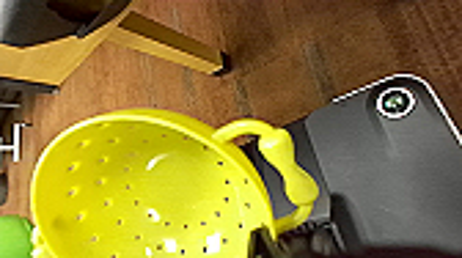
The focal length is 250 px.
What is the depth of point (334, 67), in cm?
79.3
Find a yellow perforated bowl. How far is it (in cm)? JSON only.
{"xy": [138, 193], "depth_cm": 17.0}
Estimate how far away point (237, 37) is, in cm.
103.9
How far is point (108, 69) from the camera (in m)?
1.804
